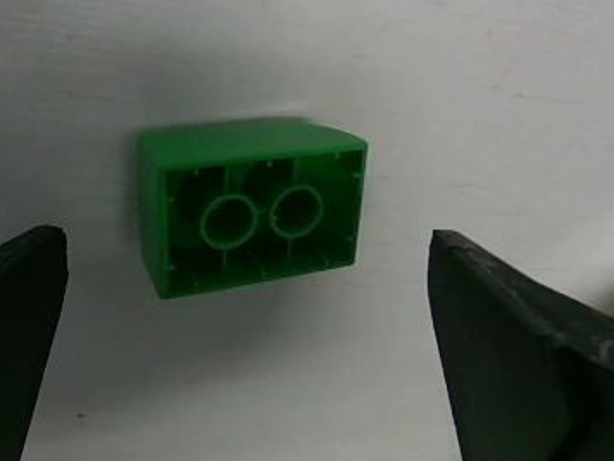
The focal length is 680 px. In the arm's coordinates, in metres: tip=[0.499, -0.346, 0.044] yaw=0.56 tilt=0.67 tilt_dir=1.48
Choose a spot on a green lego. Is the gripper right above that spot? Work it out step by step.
Green lego: pixel (249, 202)
Spot straight below the gripper: (243, 243)
Offset right in the image ≈ 0.001 m
Offset up in the image ≈ 0.010 m
Image right, in the arm's axes = (cos(yaw), sin(yaw)) = (cos(0.56), sin(0.56)) = (0.847, 0.531)
Image up, in the arm's axes = (-sin(yaw), cos(yaw)) = (-0.531, 0.847)
Move = offset right × image right + offset up × image up = 0.001 × (0.847, 0.531) + 0.010 × (-0.531, 0.847) = (-0.004, 0.009) m
New position = tip + move = (0.499, -0.346) + (-0.004, 0.009) = (0.495, -0.337) m
Distance to move = √((-0.004)² + 0.009²) = 0.010 m
Lined up (within 0.02 m)? 0.010 < 0.02, so yes
